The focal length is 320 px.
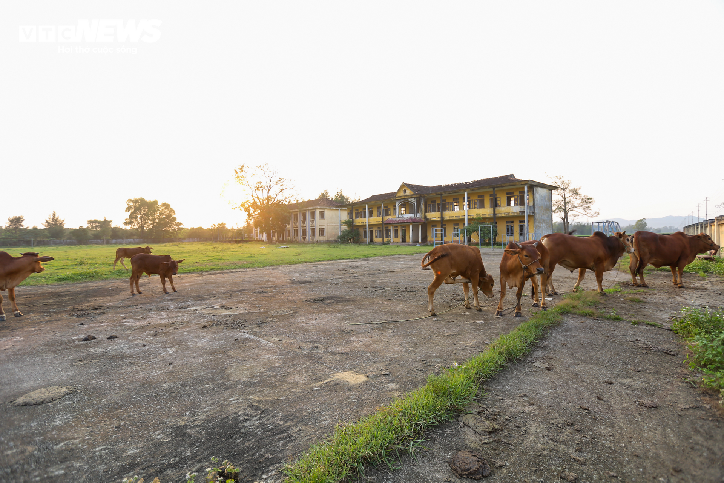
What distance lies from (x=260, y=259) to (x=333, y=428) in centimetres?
1810

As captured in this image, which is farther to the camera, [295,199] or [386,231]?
[295,199]

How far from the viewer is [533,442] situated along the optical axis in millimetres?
2176

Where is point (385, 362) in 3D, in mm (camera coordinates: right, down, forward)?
(275, 1390, 3646)

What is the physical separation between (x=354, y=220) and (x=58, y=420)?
50.5m

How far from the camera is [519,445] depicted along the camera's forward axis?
2.15 m

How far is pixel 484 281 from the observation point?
643 cm

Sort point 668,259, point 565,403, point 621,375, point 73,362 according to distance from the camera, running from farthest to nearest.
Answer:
point 668,259, point 73,362, point 621,375, point 565,403

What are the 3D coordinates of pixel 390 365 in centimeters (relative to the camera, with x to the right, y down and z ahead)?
(32, 139, 355)

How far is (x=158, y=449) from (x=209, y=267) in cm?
1364

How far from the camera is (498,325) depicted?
5.10 metres

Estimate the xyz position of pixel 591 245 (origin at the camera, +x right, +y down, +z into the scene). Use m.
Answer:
(5.15, 0.10, 7.13)

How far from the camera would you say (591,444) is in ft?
7.04

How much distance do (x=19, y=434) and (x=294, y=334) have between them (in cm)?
290

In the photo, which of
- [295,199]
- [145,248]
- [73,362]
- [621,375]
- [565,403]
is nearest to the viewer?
[565,403]

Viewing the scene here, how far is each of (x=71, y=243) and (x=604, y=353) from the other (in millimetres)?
71522

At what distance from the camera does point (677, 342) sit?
13.0 feet

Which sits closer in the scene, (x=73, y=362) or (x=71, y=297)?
(x=73, y=362)

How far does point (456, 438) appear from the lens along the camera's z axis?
2.26m

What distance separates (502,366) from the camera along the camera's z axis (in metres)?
3.40

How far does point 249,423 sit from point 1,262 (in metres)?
7.29

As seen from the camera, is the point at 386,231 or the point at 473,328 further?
the point at 386,231

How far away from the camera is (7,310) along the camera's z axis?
6.76m
